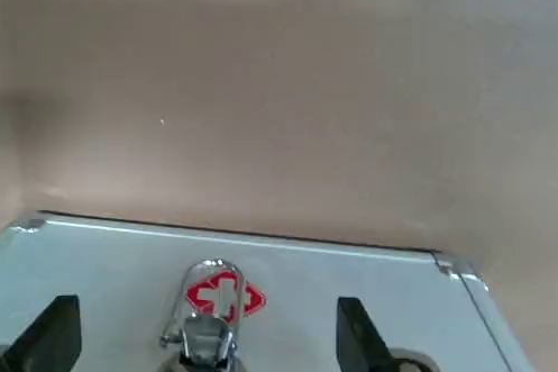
end effector to the red-cross latch at (211, 302) axial	1.1 inches.
